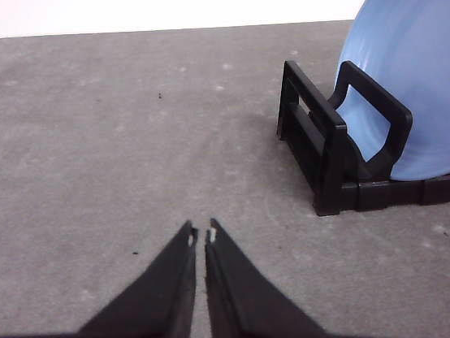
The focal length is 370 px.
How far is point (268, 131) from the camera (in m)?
0.382
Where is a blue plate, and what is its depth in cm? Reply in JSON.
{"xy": [398, 37], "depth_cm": 33.2}
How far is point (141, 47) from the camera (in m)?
0.614
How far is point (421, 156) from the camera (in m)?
0.277
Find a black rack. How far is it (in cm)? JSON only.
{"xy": [344, 181], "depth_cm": 28.1}
